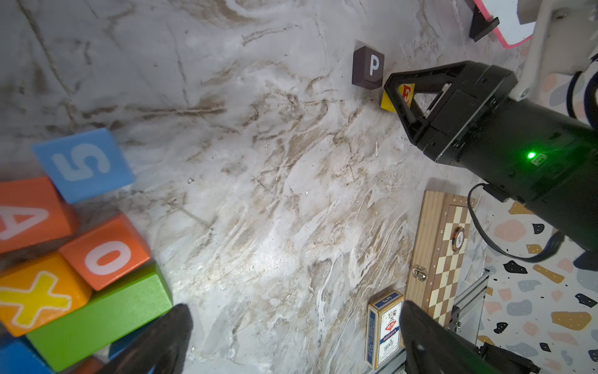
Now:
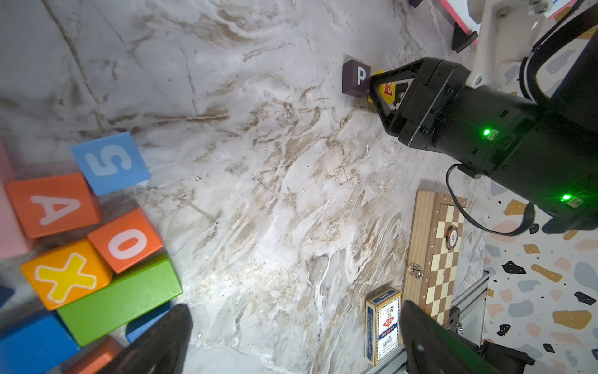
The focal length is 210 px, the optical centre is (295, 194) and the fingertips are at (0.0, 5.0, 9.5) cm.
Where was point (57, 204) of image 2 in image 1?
[19, 214]
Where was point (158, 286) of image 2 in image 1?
[145, 302]
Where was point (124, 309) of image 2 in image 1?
[106, 329]
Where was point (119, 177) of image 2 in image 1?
[95, 181]
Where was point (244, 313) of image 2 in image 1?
[241, 323]
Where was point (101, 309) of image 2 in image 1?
[79, 330]
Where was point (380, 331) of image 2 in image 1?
[382, 335]
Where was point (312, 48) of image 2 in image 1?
[320, 31]
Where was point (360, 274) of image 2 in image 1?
[363, 277]
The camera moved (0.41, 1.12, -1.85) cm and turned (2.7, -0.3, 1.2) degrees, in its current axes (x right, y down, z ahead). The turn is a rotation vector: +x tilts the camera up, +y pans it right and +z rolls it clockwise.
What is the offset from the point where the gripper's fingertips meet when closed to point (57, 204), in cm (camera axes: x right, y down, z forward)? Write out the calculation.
In image 1: (19, 214)
Lens distortion: small
Without the rotation = (19, 214) rotated by (-2.7, 0.3, -1.2) degrees = (21, 230)
Disparity in x = 21 - 57 = -36 px
Pixels from centre = 21 - 295 = -274 px
Depth = (focal length * move right - pixels from centre * move ahead) / disparity = (210 * 0.41 - (-274) * (-1.85)) / (-36) = (86.1 - 506.9) / (-36) = -420.8 / (-36) = 11.7 cm
Right of the camera = (x - centre x) * depth / focal length = (57 - 295) * 11.7 / 210 = -13.3 cm
Down from the camera = (y - centre y) * depth / focal length = (204 - 194) * 11.7 / 210 = 0.6 cm
Offset = (right, down, depth) - fingertips = (-13.3, 0.6, 11.7) - (0.0, 5.0, 9.5) = (-13.3, -4.4, 2.2) cm
Is that point where the fingertips would close? no
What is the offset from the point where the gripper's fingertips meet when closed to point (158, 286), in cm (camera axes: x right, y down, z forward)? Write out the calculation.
In image 1: (145, 302)
Lens distortion: small
Without the rotation = (145, 302) rotated by (-2.7, 0.3, -1.2) degrees = (145, 318)
Disparity in y = 318 - 286 = 32 px
Pixels from centre = 318 - 194 = 124 px
Depth = (focal length * move down - pixels from centre * move ahead) / disparity = (210 * 1.12 - 124 * (-1.85)) / 32 = (235.2 - (-229.4)) / 32 = 464.6 / 32 = 14.5 cm
Right of the camera ≈ -9.5 cm
Down from the camera ≈ 5.9 cm
Offset = (right, down, depth) - fingertips = (-9.5, 5.9, 14.5) - (0.0, 5.0, 9.5) = (-9.5, 0.9, 5.0) cm
Is that point where the fingertips would close? no
